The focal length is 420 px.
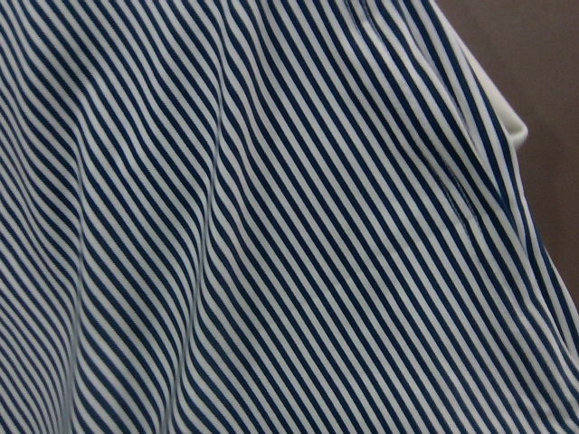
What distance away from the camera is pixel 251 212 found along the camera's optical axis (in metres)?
0.211

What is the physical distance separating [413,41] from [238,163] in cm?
10.2

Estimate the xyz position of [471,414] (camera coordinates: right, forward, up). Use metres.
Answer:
(0.092, 0.212, -0.101)

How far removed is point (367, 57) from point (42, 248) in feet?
0.635

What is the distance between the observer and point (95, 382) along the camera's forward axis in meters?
0.222

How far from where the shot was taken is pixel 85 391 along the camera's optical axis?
22.3 centimetres

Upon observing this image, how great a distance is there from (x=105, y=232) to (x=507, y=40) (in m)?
0.218

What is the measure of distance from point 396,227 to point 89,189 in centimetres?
15.8

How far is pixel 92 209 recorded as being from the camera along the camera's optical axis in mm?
217

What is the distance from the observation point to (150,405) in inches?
8.90

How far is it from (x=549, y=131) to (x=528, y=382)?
4.84 inches

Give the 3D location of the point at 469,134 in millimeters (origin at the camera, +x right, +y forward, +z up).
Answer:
(84, 196, 38)

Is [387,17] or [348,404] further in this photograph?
[348,404]

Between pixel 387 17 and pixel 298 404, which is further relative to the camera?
pixel 298 404

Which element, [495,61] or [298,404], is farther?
[298,404]

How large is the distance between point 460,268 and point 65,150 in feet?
0.686

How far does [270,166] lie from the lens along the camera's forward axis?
0.208m

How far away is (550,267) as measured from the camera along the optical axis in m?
0.201

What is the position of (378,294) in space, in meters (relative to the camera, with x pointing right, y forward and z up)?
(0.044, 0.211, -0.040)

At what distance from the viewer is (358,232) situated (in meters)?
0.208

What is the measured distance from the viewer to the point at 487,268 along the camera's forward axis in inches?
7.98
